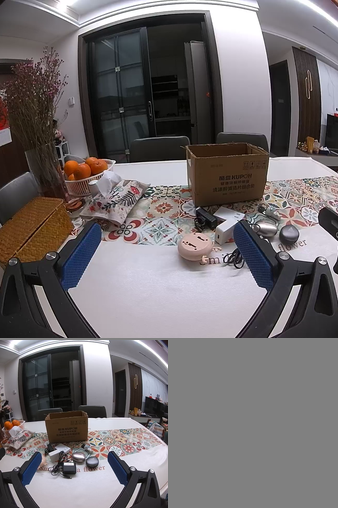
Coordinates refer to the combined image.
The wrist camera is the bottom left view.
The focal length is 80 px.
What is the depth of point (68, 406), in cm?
348.1
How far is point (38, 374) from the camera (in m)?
1.374
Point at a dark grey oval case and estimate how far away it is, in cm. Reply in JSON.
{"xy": [92, 461], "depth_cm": 29.3}
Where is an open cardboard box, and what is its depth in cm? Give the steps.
Pixel: (66, 428)
Opposite edges: (46, 428), (87, 425)
Size in pixels = √((87 - 46)² + (428 - 425)²) = 41 px
Physical size ≈ 22.6 cm
Depth = focal length · physical size / size in pixels = 80 · 22.6 / 41 = 44.1 cm
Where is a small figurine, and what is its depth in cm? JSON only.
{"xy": [87, 447], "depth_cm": 38.2}
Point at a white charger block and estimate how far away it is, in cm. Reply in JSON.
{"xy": [54, 455], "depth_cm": 32.2}
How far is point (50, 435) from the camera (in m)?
0.433
